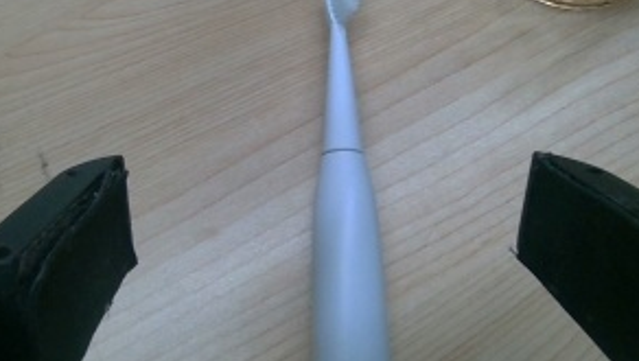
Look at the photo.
<question>In this image, is the surface at (x=403, y=187) over 10 centimeters away from the camera?</question>
<answer>yes</answer>
<question>Estimate the distance between the camera and the toothbrush at (x=344, y=217).</question>
<answer>16.3 centimeters</answer>
<question>Based on this photo, what's the distance between the surface at (x=1, y=110) and the toothbrush at (x=344, y=217)?</question>
<answer>16.2 centimeters</answer>
<question>Estimate the camera's range to the surface at (x=447, y=138).</question>
<answer>19.3 centimeters</answer>
<question>which one closer to camera, the surface at (x=160, y=300) or the surface at (x=552, y=222)?</question>
<answer>the surface at (x=552, y=222)</answer>
<question>Estimate the distance that separates the surface at (x=447, y=138) and the surface at (x=552, y=222).</question>
<answer>10.2 centimeters</answer>
<question>Is the surface at (x=480, y=176) out past 35 centimeters from the camera?</question>
<answer>no</answer>
